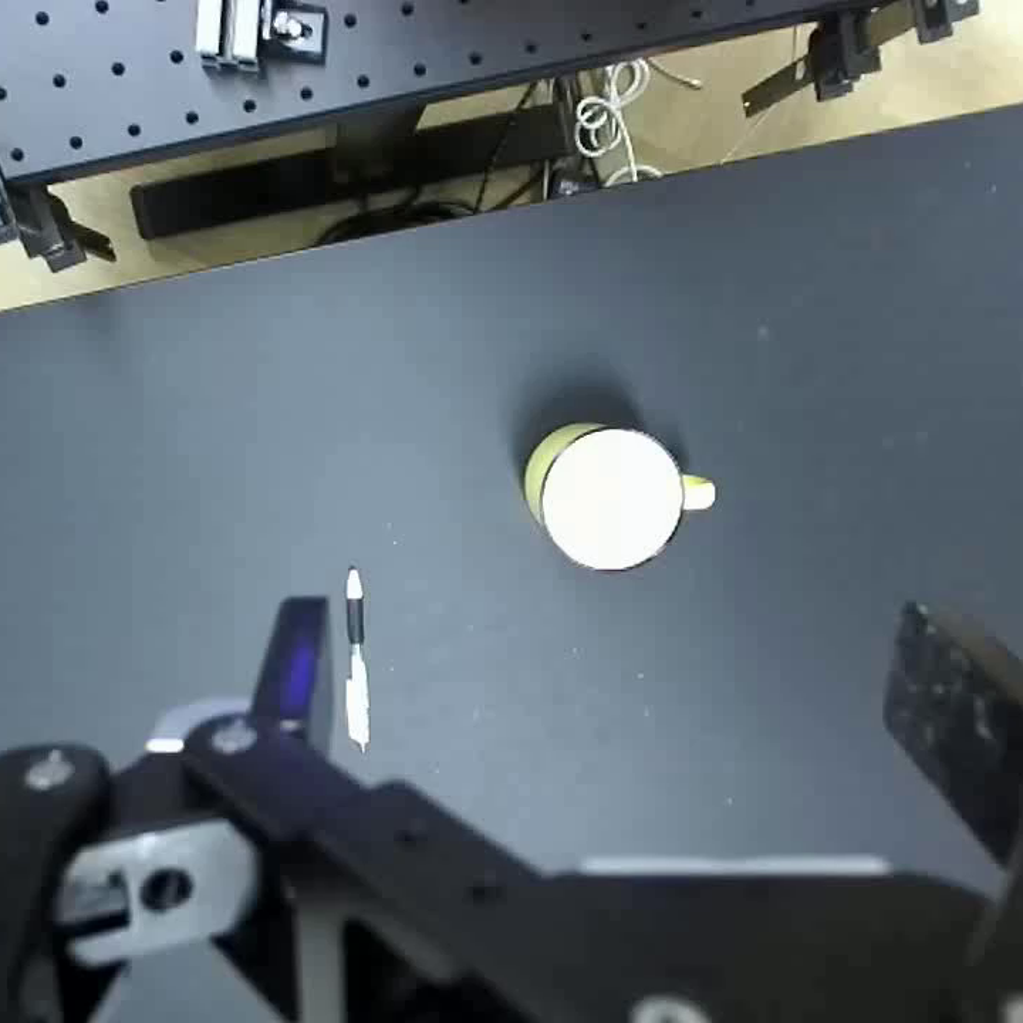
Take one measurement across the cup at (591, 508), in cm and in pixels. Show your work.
True size ≈ 9.2 cm
Endpoints: (555, 544), (658, 442)
Apparent size = √((658 - 555)² + (544 - 442)²) = 145 px
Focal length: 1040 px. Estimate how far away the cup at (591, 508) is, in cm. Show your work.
Distance = focal length × true size / apparent size = 1040 × 9.2 / 145 = 66.0 cm
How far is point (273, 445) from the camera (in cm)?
73.3
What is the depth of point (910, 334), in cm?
76.5
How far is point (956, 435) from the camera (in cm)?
78.3
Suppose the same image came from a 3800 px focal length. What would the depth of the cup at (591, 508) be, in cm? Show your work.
Distance = focal length × true size / apparent size = 3800 × 9.2 / 145 = 241.1 cm
